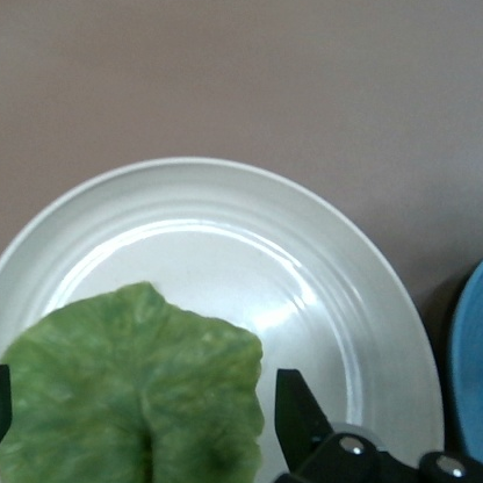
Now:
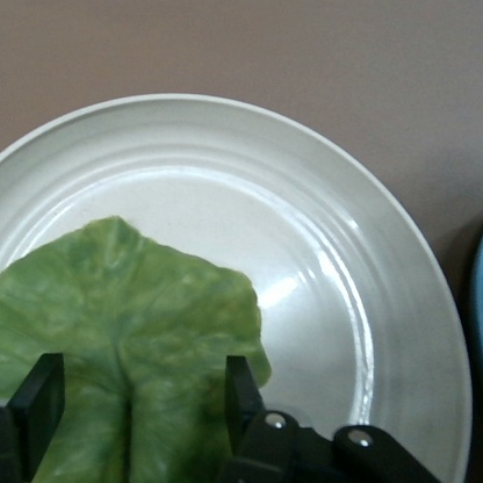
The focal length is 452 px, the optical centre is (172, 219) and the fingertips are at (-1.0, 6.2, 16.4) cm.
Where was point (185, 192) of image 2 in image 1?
[203, 243]
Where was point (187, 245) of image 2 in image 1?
[204, 292]
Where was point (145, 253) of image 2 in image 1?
[170, 315]
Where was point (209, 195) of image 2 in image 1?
[224, 247]
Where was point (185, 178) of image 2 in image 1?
[203, 231]
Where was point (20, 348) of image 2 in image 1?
[52, 390]
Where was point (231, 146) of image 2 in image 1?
[244, 204]
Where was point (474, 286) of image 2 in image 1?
[451, 336]
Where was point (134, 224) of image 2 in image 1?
[160, 286]
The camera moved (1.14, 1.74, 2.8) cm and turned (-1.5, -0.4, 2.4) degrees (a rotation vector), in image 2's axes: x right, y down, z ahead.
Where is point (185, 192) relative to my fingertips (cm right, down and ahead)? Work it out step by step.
Same point in image 1: (203, 243)
Lens distortion: small
With the camera's turn undone = (203, 243) rotated by (1.5, 0.4, -2.4) degrees = (207, 230)
Shift in y = 230 - 192 = 38 px
Pixels from centre = 230 - 219 = 11 px
Depth = (focal length · move down - pixels from centre · move ahead) / shift = (452 · 1.74 - 11 · 2.8) / 38 = (786.48 - 30.8) / 38 = 755.68 / 38 = 19.9 cm
Right of the camera = (x - centre x) · depth / focal length = (185 - 172) · 19.9 / 452 = 0.6 cm
Down from the camera = (y - centre y) · depth / focal length = (192 - 219) · 19.9 / 452 = -1.2 cm
From the fingertips = (right, down, depth) - fingertips = (0.6, -1.2, 19.9) - (-1.0, 6.2, 16.4) = (1.6, -7.4, 3.5) cm
Between the fingers? no
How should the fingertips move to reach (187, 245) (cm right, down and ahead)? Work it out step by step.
Same point in image 1: (204, 292)
Lens distortion: small
With the camera's turn undone = (204, 292) rotated by (1.5, 0.4, -2.4) degrees = (210, 278)
Shift in y = 278 - 245 = 33 px
Pixels from centre = 278 - 219 = 59 px
Depth = (focal length · move down - pixels from centre · move ahead) / shift = (452 · 1.74 - 59 · 2.8) / 33 = (786.48 - 165.2) / 33 = 621.28 / 33 = 18.8 cm
Right of the camera = (x - centre x) · depth / focal length = (187 - 172) · 18.8 / 452 = 0.6 cm
Down from the camera = (y - centre y) · depth / focal length = (245 - 219) · 18.8 / 452 = 1.1 cm
From the fingertips = (right, down, depth) - fingertips = (0.6, 1.1, 18.8) - (-1.0, 6.2, 16.4) = (1.6, -5.1, 2.4) cm
Between the fingers? no
